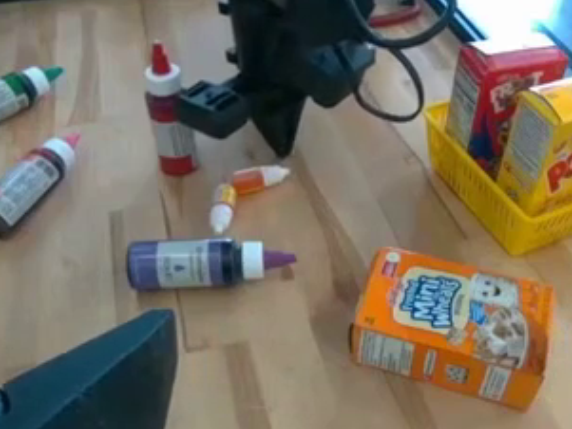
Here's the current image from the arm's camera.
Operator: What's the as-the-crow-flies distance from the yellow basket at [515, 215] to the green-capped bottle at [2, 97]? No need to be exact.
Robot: The distance is about 475 millimetres.
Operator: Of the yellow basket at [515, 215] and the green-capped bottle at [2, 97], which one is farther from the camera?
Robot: I think the green-capped bottle.
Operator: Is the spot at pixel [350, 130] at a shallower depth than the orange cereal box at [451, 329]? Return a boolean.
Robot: False
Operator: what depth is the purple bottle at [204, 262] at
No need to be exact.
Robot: About 442 millimetres from the camera.
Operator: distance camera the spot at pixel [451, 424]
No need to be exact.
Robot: About 380 millimetres from the camera.
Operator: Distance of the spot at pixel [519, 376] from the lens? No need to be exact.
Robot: Approximately 361 millimetres.
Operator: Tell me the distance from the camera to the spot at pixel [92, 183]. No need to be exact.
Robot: The spot at pixel [92, 183] sits about 552 millimetres away.
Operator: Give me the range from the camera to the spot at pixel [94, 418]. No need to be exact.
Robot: 78 millimetres.
